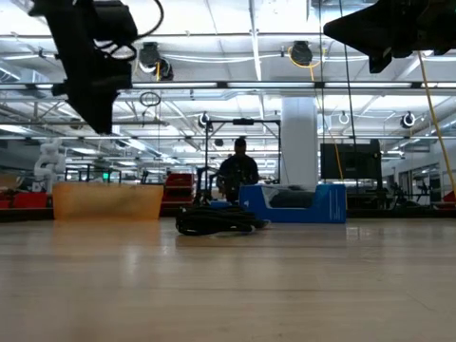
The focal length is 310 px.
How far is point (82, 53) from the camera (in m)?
0.51
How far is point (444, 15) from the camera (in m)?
0.33
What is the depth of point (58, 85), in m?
0.56
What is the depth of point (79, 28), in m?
0.50
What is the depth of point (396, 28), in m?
0.33
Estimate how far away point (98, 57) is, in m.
0.54
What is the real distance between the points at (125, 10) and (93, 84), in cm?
17.3
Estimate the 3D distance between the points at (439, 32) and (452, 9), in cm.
2.5
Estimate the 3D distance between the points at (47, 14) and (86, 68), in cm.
9.1
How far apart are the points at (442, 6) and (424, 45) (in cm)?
8.6
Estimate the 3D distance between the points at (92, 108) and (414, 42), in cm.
49.6
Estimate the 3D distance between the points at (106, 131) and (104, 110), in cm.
3.8
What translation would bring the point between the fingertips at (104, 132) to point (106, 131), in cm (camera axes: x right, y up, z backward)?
1.3, 0.0, 1.5
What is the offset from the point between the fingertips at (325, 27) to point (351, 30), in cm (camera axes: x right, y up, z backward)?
2.7, -1.1, 1.4
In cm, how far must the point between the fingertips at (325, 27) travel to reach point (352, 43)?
3.8
